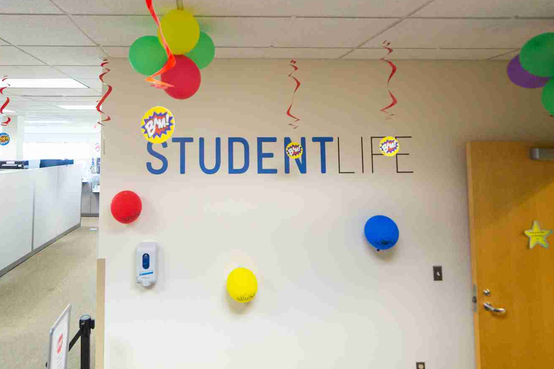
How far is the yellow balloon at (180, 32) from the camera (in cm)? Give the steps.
Edges: (180, 9), (180, 55)
Physical span ≈ 18.5 cm
Apparent span = 55 - 9 = 46 px
Focal length ≈ 330 px
Depth = focal length × physical span / apparent span = 330 × 18.5 / 46 = 132.7 cm
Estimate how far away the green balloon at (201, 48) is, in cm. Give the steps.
Edges: (211, 37), (195, 63)
Physical span ≈ 14.2 cm
Apparent span = √((211 - 195)² + (63 - 37)²) = 31 px
Depth = focal length × physical span / apparent span = 330 × 14.2 / 31 = 151.2 cm
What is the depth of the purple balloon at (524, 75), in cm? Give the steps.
Edges: (509, 60), (542, 87)
Physical span ≈ 22.4 cm
Apparent span = √((542 - 509)² + (87 - 60)²) = 43 px
Depth = focal length × physical span / apparent span = 330 × 22.4 / 43 = 171.9 cm
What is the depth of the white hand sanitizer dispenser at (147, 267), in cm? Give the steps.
Edges: (147, 242), (146, 287)
Physical span ≈ 29.5 cm
Apparent span = √((147 - 146)² + (287 - 242)²) = 45 px
Depth = focal length × physical span / apparent span = 330 × 29.5 / 45 = 216.3 cm
